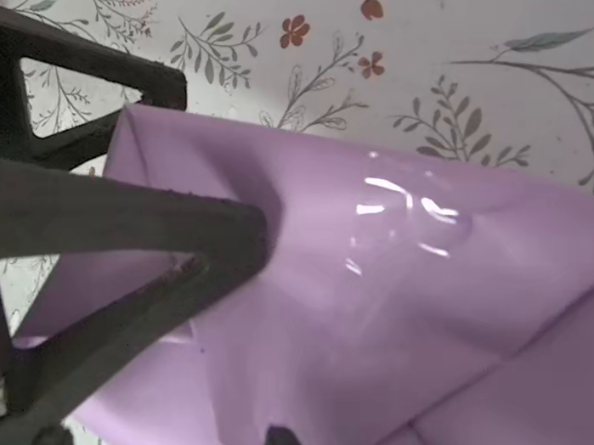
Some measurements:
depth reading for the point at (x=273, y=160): 13.7 centimeters
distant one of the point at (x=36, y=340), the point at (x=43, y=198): the point at (x=36, y=340)
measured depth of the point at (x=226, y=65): 30.3 centimeters
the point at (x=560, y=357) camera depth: 10.9 centimeters
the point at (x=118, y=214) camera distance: 10.6 centimeters
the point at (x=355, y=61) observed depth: 27.3 centimeters
